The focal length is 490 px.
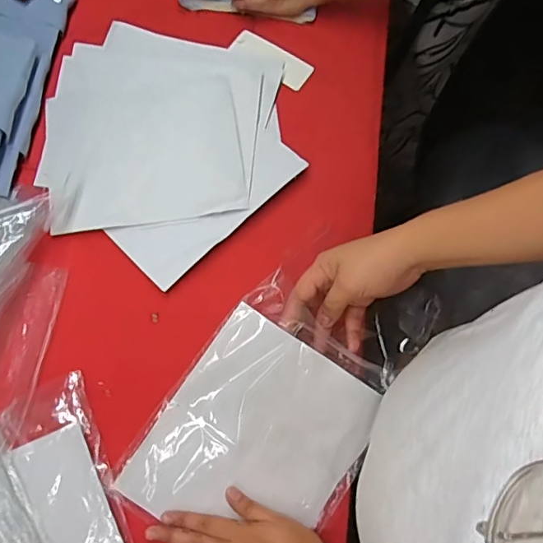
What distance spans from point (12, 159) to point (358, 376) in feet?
1.660

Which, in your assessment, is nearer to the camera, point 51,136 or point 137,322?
point 137,322

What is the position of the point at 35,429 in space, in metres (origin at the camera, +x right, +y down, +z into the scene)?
(-0.272, 0.183, 0.525)

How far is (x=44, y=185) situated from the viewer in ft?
2.080

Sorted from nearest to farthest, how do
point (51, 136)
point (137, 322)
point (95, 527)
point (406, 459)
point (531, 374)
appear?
point (531, 374)
point (406, 459)
point (95, 527)
point (137, 322)
point (51, 136)

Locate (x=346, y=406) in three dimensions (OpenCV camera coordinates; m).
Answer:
(0.080, 0.149, 0.528)

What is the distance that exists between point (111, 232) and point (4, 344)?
0.190 meters

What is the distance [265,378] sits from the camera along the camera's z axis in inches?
20.44

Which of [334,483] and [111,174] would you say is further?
[111,174]

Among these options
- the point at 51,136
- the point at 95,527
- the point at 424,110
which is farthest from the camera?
the point at 424,110

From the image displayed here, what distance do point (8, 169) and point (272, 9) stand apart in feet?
1.442

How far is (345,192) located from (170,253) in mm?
245

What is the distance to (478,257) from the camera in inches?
18.41

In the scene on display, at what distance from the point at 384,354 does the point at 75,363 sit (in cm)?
36.1

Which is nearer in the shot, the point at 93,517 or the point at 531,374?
the point at 531,374

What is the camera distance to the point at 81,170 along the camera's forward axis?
25.05 inches

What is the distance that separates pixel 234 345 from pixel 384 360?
0.175 m

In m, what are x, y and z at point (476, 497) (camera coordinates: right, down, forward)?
(0.103, 0.116, 0.250)

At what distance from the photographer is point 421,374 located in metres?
0.414

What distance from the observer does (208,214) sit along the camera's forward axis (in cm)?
63.1

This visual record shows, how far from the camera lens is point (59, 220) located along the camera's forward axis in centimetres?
61.3

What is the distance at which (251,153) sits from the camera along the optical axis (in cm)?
66.0

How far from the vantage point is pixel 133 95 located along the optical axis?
67.1 centimetres
